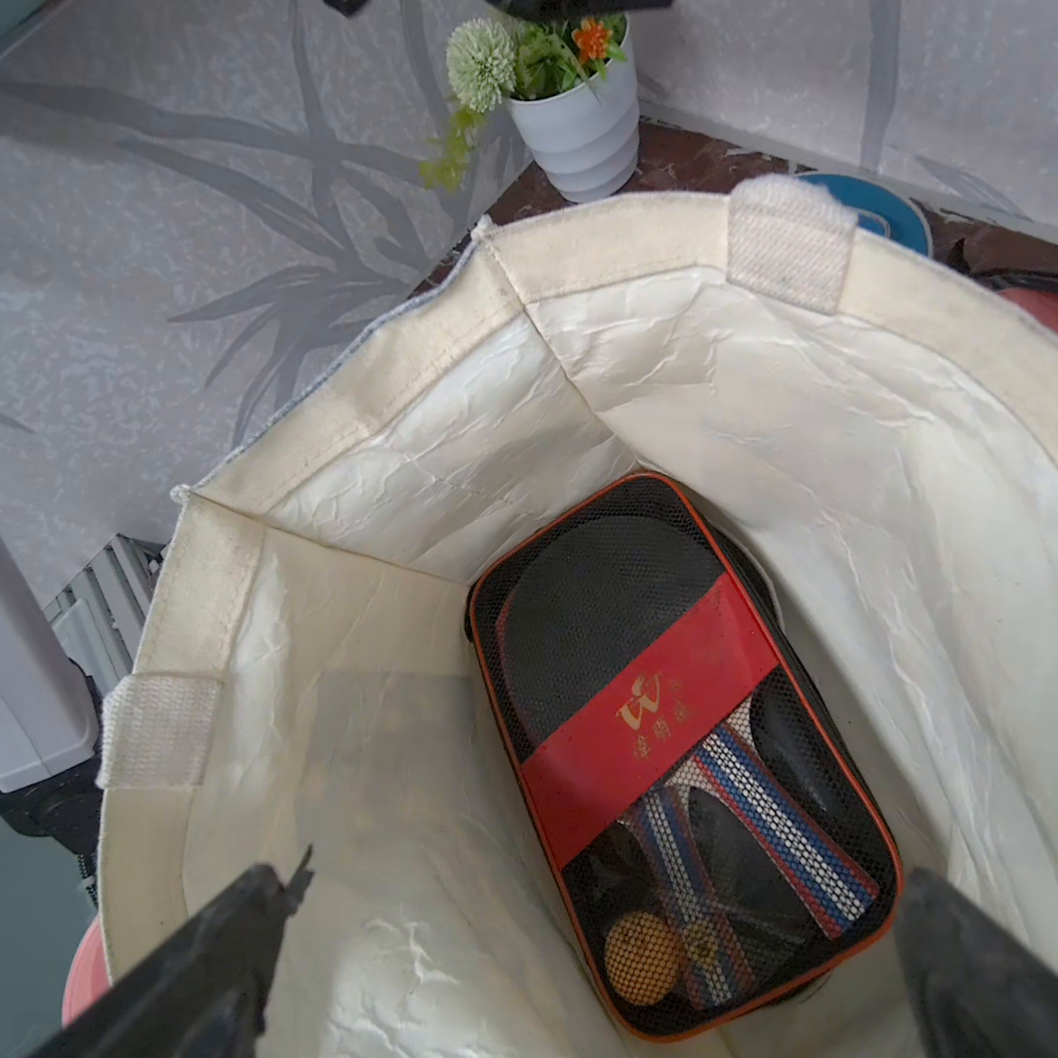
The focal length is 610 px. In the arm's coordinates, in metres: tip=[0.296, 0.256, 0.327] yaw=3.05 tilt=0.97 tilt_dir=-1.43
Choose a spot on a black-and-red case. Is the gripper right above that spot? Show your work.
Black-and-red case: at (720, 851)
Going straight down, the gripper lands at: (742, 884)
Error right in the picture: about -0.009 m
Error up in the picture: about 0.014 m
Picture right, in the arm's axes = (cos(yaw), sin(yaw)) = (cos(3.05), sin(3.05)) = (-0.996, 0.091)
Picture up, in the arm's axes = (-sin(yaw), cos(yaw)) = (-0.091, -0.996)
Move = error right * picture right + error up * picture up = -0.009 * (-0.996, 0.091) + 0.014 * (-0.091, -0.996) = (0.008, -0.015) m
Target = tip + move = (0.296, 0.256) + (0.008, -0.015) = (0.304, 0.241) m
Length of the move = sqrt(0.008^2 + (-0.015)^2) = 0.017 m
Lined up (within 0.02 m)? 0.017 < 0.02, so yes
